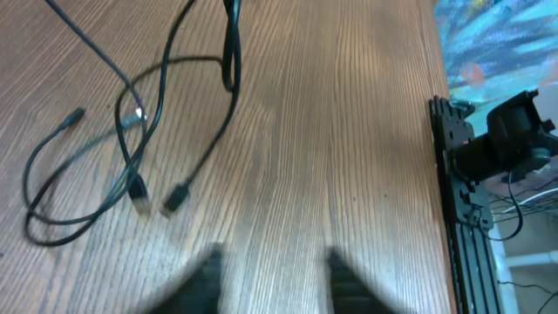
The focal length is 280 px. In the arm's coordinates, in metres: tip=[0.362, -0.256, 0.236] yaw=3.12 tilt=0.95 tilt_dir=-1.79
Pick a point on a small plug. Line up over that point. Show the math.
Small plug: at (180, 192)
Going straight down, the gripper lands at: (215, 286)
Gap right in the picture ≈ -0.051 m
Gap up in the picture ≈ 0.101 m
Picture right, in the arm's axes = (cos(yaw), sin(yaw)) = (cos(3.12), sin(3.12)) = (-1.000, 0.022)
Picture up, in the arm's axes = (-sin(yaw), cos(yaw)) = (-0.022, -1.000)
Move = gap right · picture right + gap up · picture up = -0.051 · (-1.000, 0.022) + 0.101 · (-0.022, -1.000) = (0.049, -0.102) m
Goal = tip + move = (0.362, -0.256) + (0.049, -0.102) = (0.411, -0.358) m
Distance to move = √(0.049² + (-0.102)²) = 0.113 m
Already lined up (within 0.02 m)? 0.113 ≥ 0.02, so no
